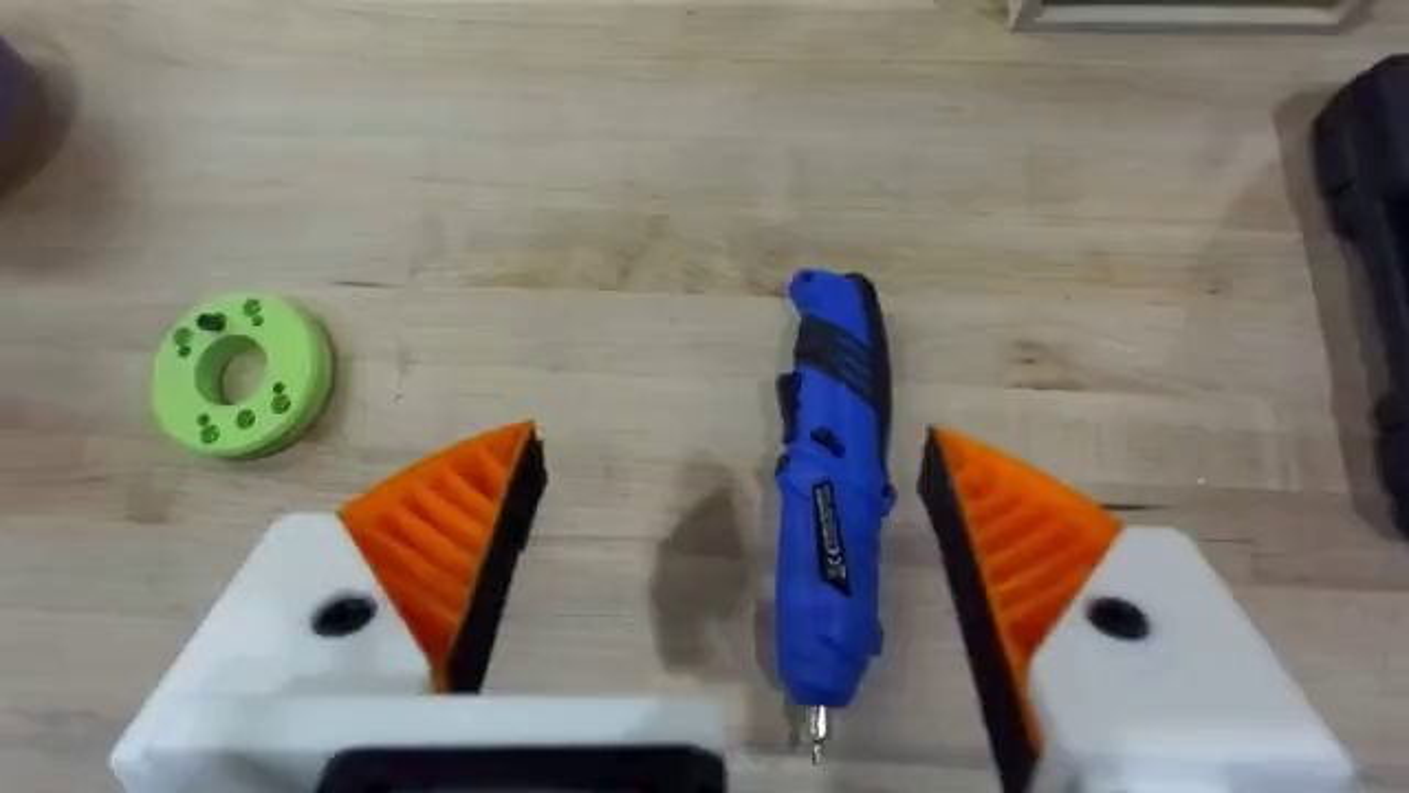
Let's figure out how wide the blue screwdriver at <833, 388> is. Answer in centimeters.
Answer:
4.7
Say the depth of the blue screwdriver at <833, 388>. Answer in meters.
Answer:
0.380
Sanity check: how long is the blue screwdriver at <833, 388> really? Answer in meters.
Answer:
0.200
